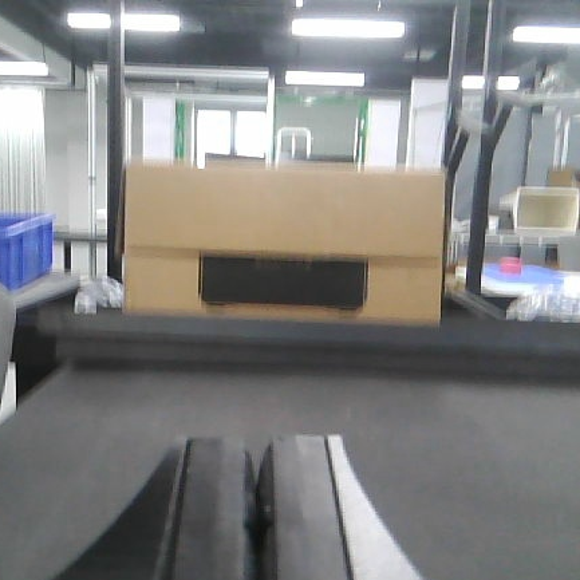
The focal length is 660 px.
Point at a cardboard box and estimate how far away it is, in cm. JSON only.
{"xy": [303, 224], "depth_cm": 90.6}
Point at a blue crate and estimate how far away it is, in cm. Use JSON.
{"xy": [6, 248], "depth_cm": 141.8}
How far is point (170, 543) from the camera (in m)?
0.084
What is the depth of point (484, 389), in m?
0.864
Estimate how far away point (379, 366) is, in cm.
91.5
